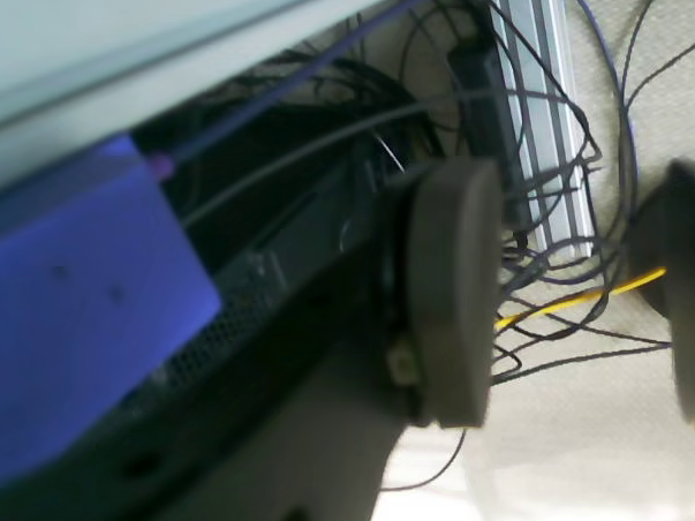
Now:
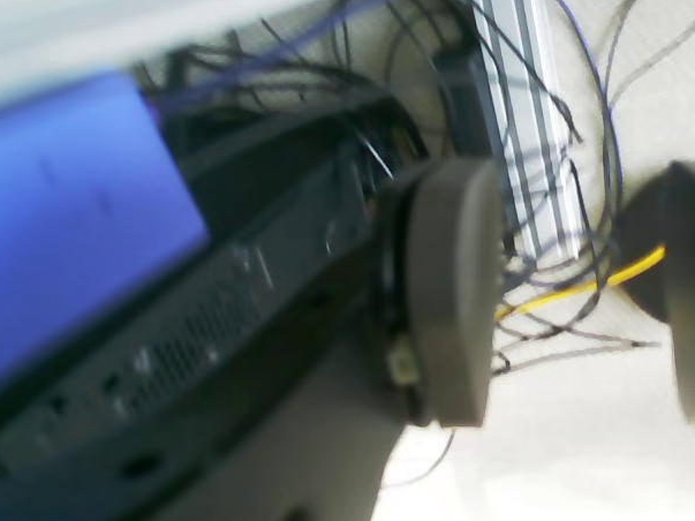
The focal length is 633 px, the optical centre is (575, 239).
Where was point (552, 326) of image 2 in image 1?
[569, 326]
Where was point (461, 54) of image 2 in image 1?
[476, 51]
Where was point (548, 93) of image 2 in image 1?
[563, 93]
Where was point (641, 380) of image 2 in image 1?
[651, 378]
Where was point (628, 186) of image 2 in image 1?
[643, 186]
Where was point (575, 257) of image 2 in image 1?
[588, 256]
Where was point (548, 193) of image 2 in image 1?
[562, 193]
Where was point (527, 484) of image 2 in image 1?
[534, 475]
